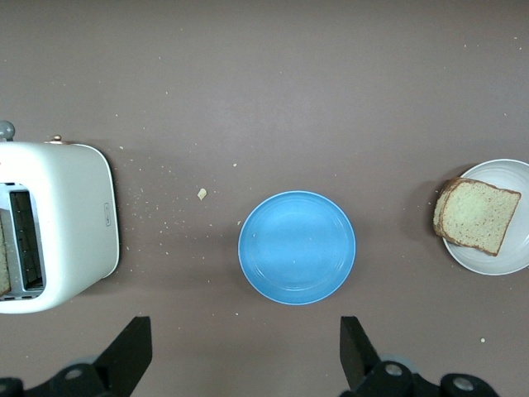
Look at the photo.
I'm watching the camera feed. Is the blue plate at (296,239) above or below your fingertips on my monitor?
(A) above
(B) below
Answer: (A)
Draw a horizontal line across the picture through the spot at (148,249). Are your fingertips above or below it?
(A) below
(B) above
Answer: (A)
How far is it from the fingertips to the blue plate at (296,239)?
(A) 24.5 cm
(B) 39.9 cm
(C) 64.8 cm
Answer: (B)
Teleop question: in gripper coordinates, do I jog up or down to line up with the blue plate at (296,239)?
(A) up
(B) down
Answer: (B)
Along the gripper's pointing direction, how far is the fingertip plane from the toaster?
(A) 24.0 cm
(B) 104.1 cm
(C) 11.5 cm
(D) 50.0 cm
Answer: (A)
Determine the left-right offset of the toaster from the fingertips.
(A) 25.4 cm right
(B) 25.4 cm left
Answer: (B)
